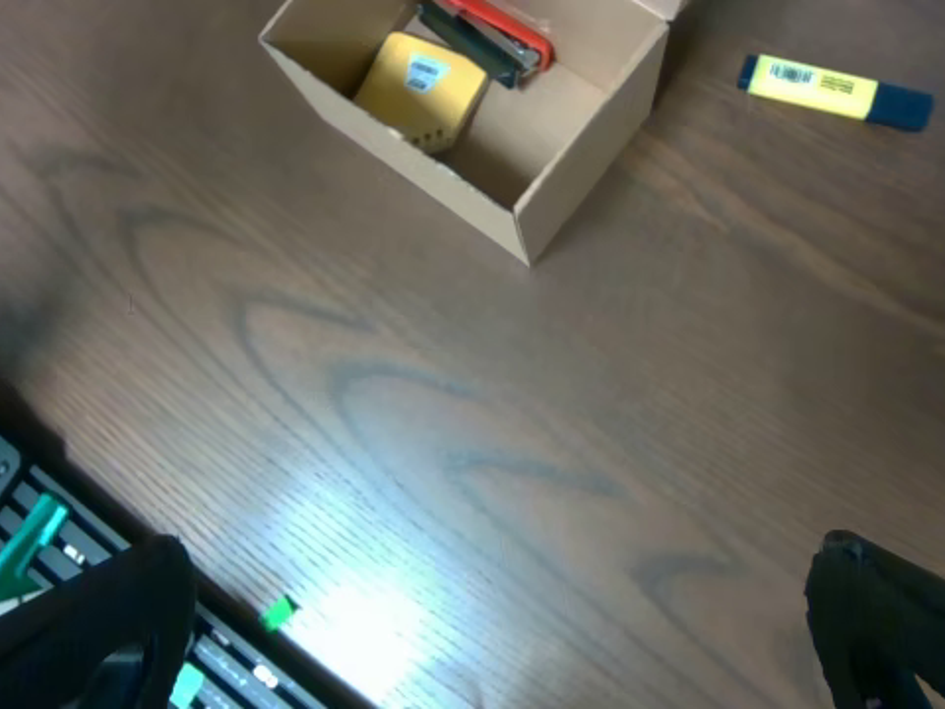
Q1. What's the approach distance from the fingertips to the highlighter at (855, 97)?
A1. Along the tool axis, the highlighter at (855, 97) sits beyond the tool tip by 36.2 cm.

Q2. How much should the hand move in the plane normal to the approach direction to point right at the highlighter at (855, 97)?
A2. To center the highlighter at (855, 97) on the tool axis, the gripper moves 22.8 cm to the right and 5.1 cm up.

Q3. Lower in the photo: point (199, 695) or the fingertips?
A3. In the photo, point (199, 695) appears lower than the fingertips.

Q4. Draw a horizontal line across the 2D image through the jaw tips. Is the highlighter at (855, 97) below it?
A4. No.

